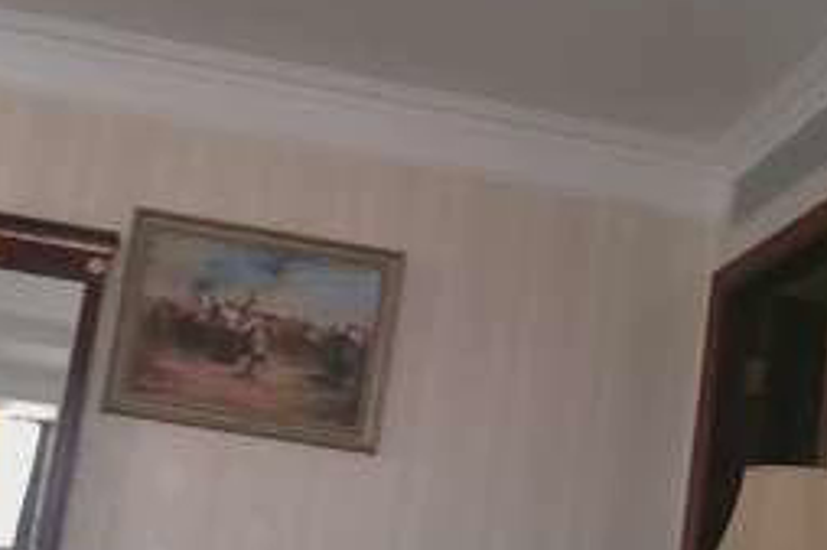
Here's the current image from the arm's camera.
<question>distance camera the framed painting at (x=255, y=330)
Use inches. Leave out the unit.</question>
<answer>148.5</answer>
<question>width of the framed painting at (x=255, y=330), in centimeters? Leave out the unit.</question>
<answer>80.4</answer>
